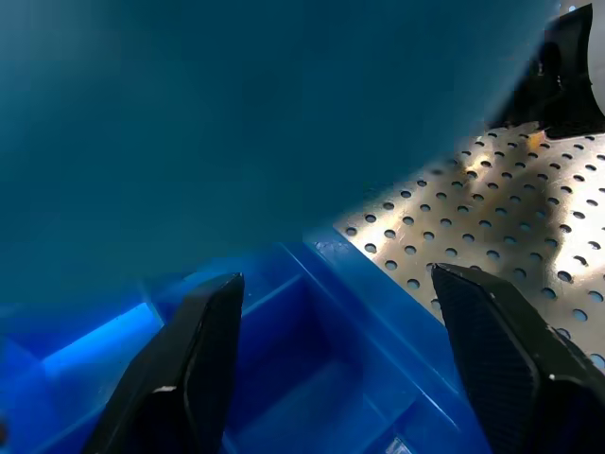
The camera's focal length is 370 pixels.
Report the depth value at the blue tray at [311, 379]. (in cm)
15.1 centimetres
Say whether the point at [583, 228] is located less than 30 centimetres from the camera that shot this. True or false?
true
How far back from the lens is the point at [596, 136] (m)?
0.261 metres
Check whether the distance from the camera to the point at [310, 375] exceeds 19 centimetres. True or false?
false
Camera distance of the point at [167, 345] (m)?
0.069 metres
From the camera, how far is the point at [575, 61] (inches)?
7.0 inches
